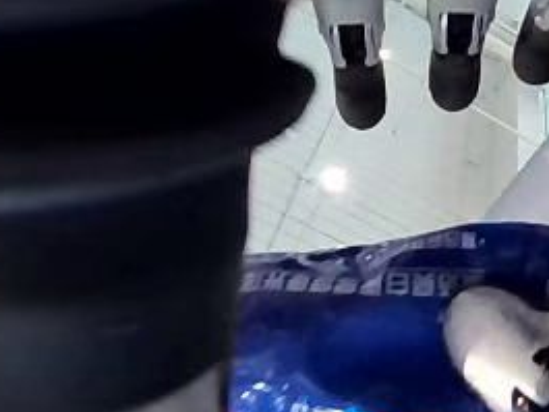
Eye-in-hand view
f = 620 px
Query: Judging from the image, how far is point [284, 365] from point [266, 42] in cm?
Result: Roughly 7.0 centimeters in a straight line.
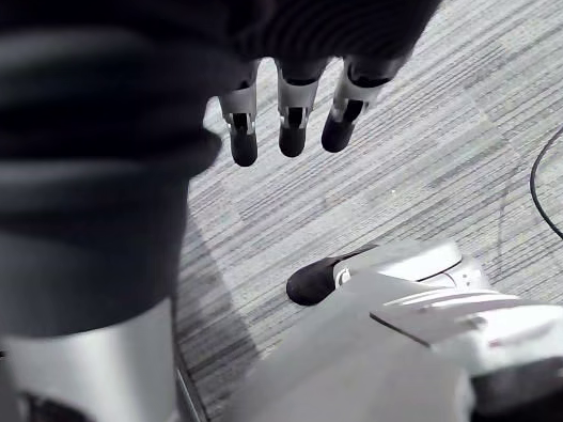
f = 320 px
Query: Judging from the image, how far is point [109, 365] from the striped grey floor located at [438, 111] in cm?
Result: Roughly 67.4 centimeters in a straight line.
